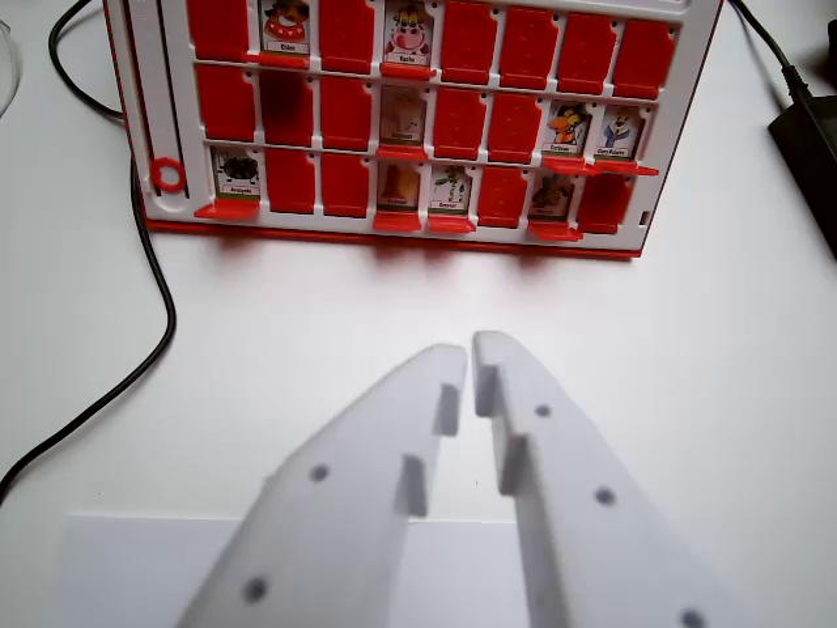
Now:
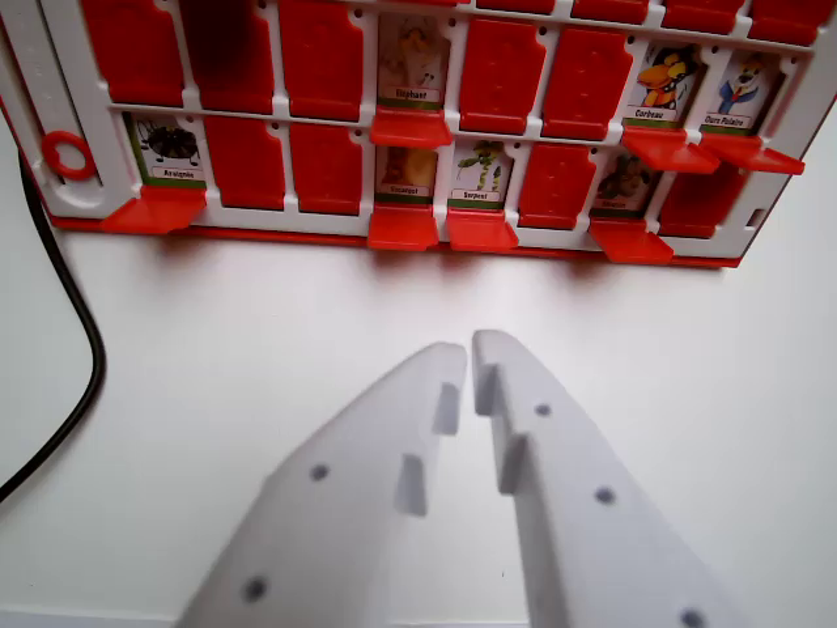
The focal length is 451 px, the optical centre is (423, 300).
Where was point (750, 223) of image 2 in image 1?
[641, 222]
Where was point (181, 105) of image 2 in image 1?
[252, 140]
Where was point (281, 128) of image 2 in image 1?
[316, 157]
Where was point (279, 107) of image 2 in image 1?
[315, 142]
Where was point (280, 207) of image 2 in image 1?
[311, 211]
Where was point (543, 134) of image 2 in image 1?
[489, 159]
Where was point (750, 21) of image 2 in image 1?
[612, 86]
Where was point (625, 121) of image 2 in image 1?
[544, 152]
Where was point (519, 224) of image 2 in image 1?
[479, 223]
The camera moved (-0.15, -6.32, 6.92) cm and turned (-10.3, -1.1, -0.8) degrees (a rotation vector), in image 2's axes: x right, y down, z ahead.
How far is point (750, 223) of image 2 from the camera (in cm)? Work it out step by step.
Same point in image 1: (641, 222)
Lens distortion: small
Without the rotation = (641, 222) rotated by (10.3, 1.1, 0.8) degrees = (665, 137)
Disparity in y = 137 - 223 = -86 px
Pixels from centre = 137 - 300 = -163 px
Depth = (focal length * move down - pixels from centre * move ahead) / disparity = (451 * (-6.32) - (-163) * 6.92) / (-86) = (-2850.32 - (-1127.96)) / (-86) = -1722.36 / (-86) = 20.0 cm
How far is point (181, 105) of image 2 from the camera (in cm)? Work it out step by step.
Same point in image 1: (252, 140)
Lens distortion: small
Without the rotation = (252, 140) rotated by (10.3, 1.1, 0.8) degrees = (251, 40)
Disparity in x = 251 - 181 = 70 px
Pixels from centre = 251 - 423 = -172 px
Depth = (focal length * move right - pixels from centre * move ahead) / disparity = (451 * (-0.15) - (-172) * 6.92) / 70 = (-67.65 - (-1190.24)) / 70 = 1122.59 / 70 = 16.0 cm
